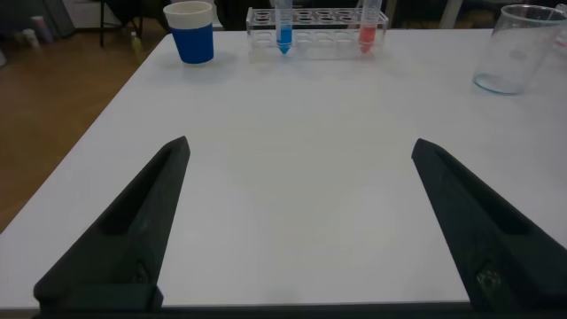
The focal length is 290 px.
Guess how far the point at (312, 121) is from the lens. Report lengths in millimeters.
379 mm
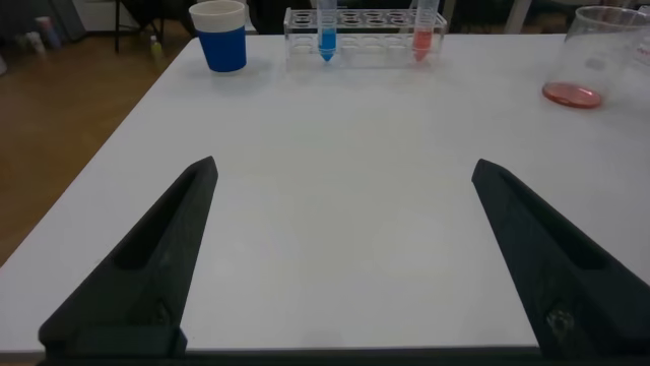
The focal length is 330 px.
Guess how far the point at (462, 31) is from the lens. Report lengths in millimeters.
2824 mm
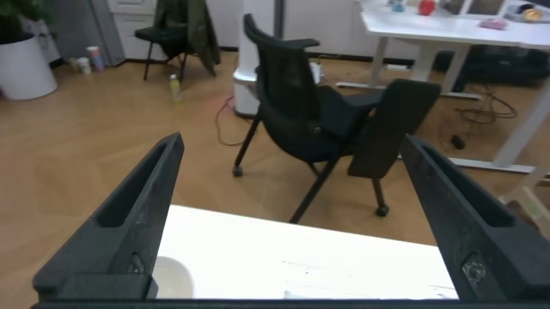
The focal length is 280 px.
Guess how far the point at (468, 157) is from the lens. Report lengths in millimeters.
1662 mm
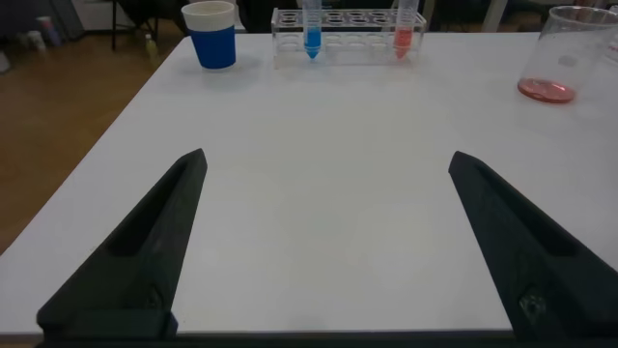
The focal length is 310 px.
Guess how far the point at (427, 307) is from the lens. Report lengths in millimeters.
221 mm
